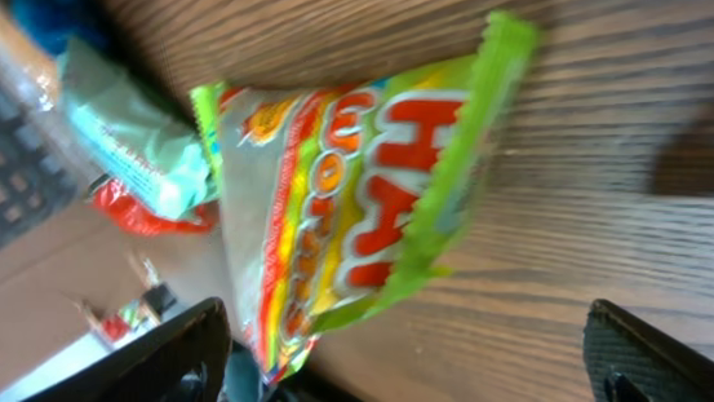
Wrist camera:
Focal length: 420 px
Left/right direction to push the packet @ (354, 160) to the grey plastic basket @ (36, 189): left.
best vertical move in the frame to get closer to the packet @ (354, 160): up
Against the grey plastic basket @ (36, 189), in depth from the camera, the packet @ (354, 160) is closer.
